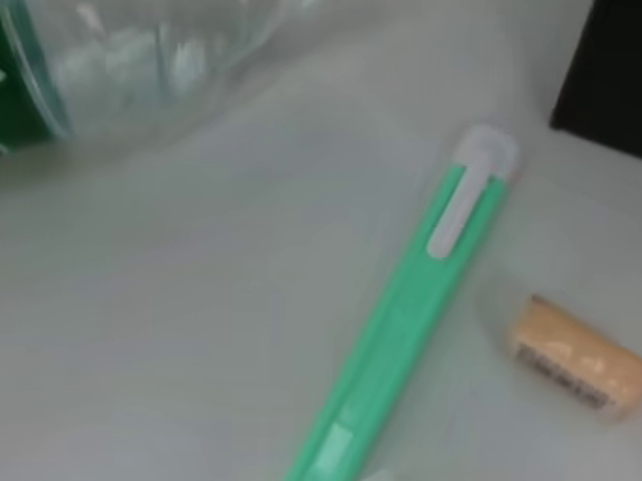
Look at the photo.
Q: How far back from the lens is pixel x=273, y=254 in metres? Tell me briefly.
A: Somewhere near 0.290 m.
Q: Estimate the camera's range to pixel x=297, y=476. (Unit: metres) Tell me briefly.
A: About 0.267 m.
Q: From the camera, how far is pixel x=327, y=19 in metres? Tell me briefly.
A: 0.311 m or so.
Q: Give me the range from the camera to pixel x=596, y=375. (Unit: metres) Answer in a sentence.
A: It's 0.257 m away.
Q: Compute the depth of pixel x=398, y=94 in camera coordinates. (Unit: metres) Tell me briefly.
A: 0.303 m.
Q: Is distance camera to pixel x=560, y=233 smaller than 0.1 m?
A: No
